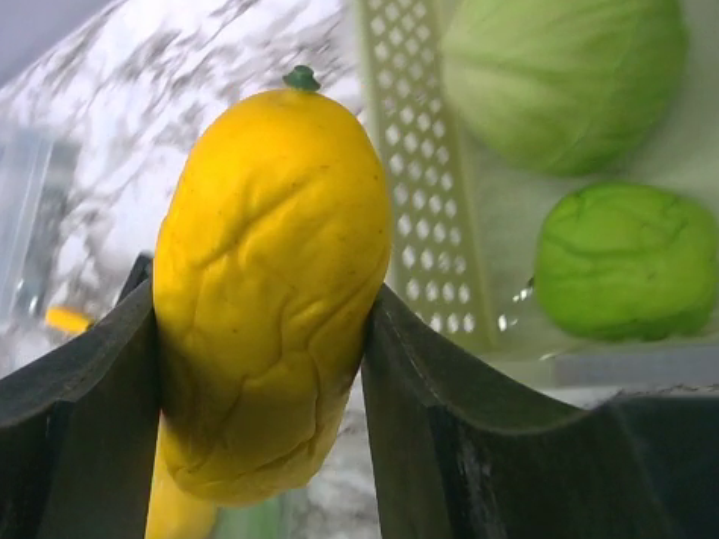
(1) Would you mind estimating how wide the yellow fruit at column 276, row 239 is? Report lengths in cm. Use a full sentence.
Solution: The physical width of the yellow fruit at column 276, row 239 comes out to 4.3 centimetres.
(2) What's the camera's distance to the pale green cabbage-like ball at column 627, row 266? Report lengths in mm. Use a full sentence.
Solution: The pale green cabbage-like ball at column 627, row 266 has a depth from the camera of 218 millimetres.
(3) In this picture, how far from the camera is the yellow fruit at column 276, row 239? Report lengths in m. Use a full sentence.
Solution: From where the picture was taken, the yellow fruit at column 276, row 239 is about 0.104 metres away.
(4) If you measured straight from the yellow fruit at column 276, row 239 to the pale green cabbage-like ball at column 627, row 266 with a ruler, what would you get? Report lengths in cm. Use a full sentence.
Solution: The pale green cabbage-like ball at column 627, row 266 lies at a distance from the yellow fruit at column 276, row 239 of about 17.1 centimetres.
